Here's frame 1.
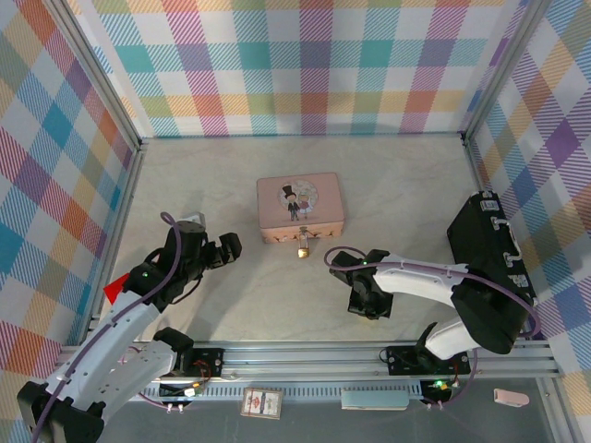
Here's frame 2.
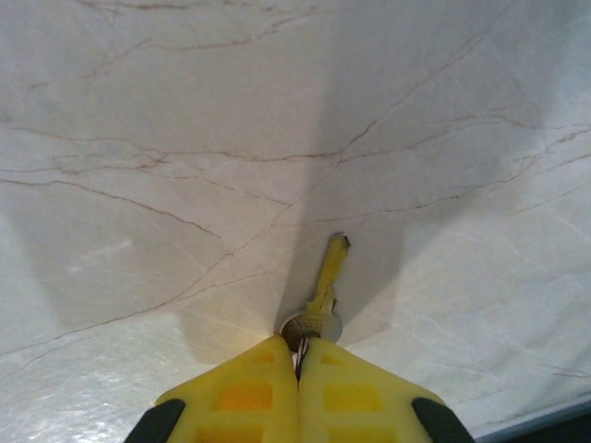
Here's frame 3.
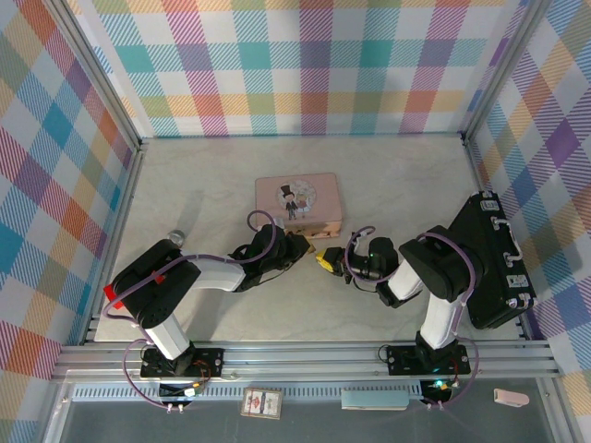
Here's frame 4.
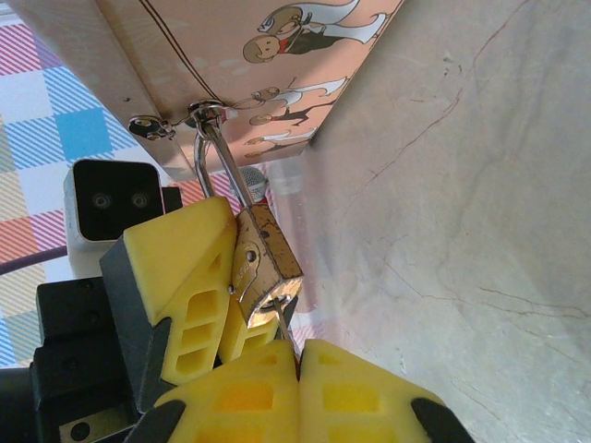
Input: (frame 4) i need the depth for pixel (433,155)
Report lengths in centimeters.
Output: 10.7 cm
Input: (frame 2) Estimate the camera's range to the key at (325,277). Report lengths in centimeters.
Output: 8.3 cm
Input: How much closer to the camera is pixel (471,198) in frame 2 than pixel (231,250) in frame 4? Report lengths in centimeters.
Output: 2.9 cm
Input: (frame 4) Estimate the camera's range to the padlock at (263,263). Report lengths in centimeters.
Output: 9.9 cm
